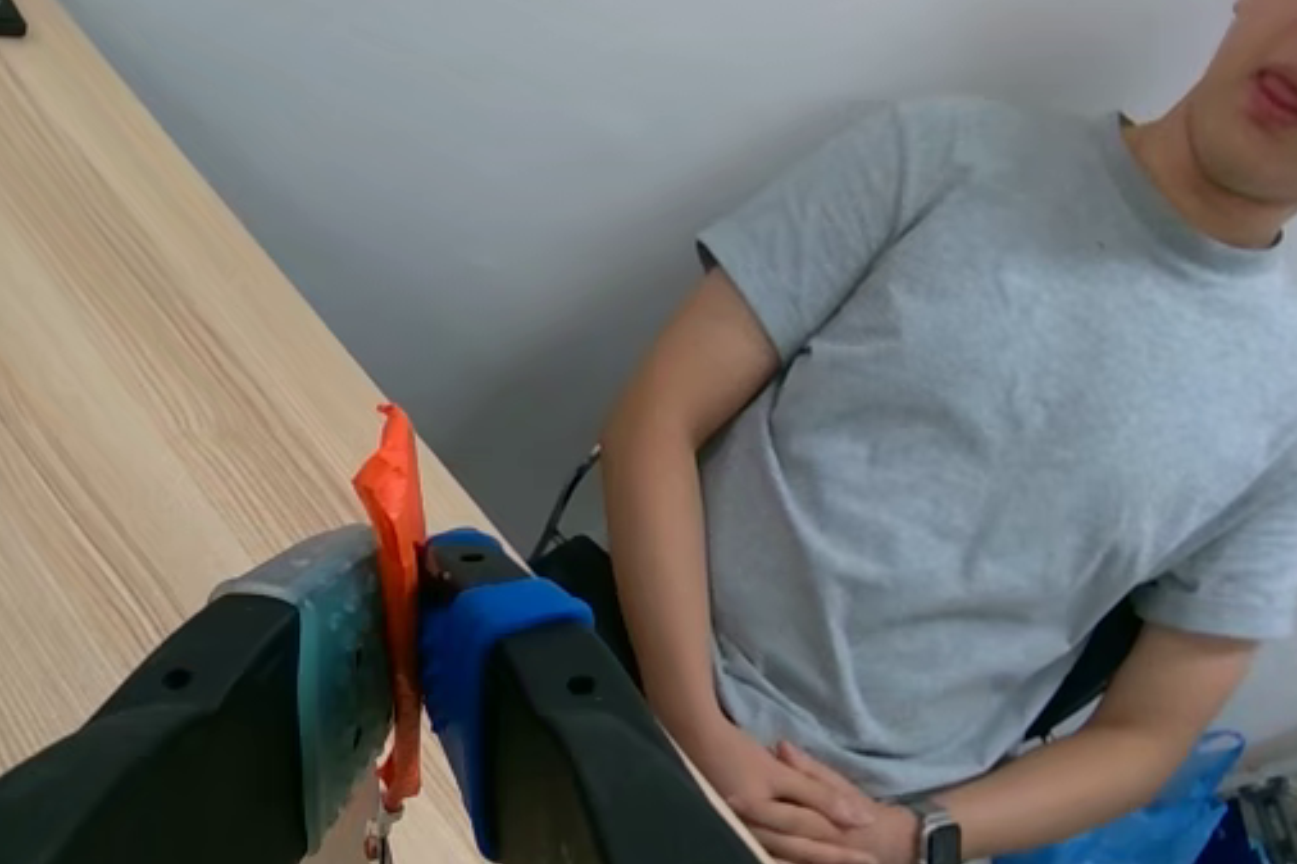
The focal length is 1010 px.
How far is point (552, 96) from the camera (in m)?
0.850
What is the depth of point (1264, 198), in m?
0.685
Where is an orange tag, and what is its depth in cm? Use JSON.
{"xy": [396, 549], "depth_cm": 12.1}
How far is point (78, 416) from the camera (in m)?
0.511
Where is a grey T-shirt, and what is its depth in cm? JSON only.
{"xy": [1034, 416], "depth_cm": 73.7}
